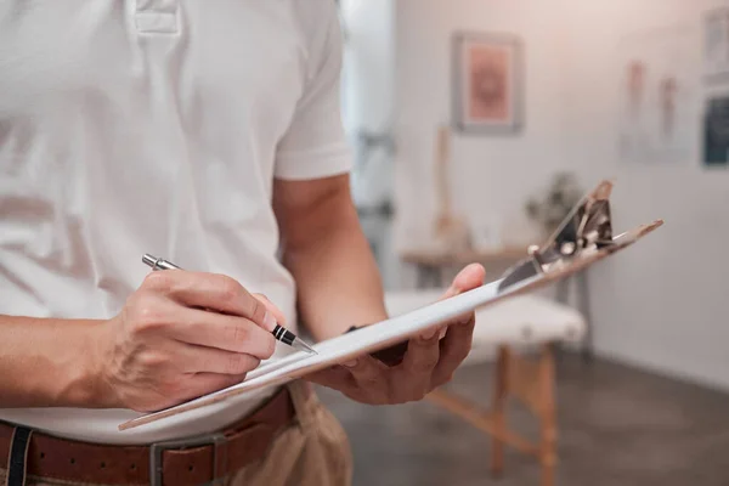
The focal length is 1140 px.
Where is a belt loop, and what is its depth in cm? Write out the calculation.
Location: (303, 401)
Endpoints: (298, 379), (308, 429)
Apparent size = sqrt((308 - 298)**2 + (429 - 379)**2) = 51 px
Physical size ~ 3.8 cm
Distance = focal length * physical size / apparent size = 1140 * 3.8 / 51 = 84.9 cm
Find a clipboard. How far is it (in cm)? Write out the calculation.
Location: (396, 331)
Endpoints: (119, 429), (662, 221)
Apparent size = sqrt((662 - 119)**2 + (429 - 221)**2) = 581 px
Physical size ~ 28.7 cm
Distance = focal length * physical size / apparent size = 1140 * 28.7 / 581 = 56.3 cm
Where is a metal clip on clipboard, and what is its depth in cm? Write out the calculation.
Location: (569, 237)
Endpoints: (499, 290), (611, 190)
Apparent size = sqrt((611 - 499)**2 + (290 - 190)**2) = 150 px
Physical size ~ 7.4 cm
Distance = focal length * physical size / apparent size = 1140 * 7.4 / 150 = 56.2 cm
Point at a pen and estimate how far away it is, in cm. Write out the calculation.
Location: (276, 331)
Endpoints: (143, 255), (316, 354)
Apparent size = sqrt((316 - 143)**2 + (354 - 255)**2) = 199 px
Physical size ~ 11.5 cm
Distance = focal length * physical size / apparent size = 1140 * 11.5 / 199 = 65.9 cm
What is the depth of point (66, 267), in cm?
72.6
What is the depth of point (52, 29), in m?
0.696
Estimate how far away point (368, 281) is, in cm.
87.2
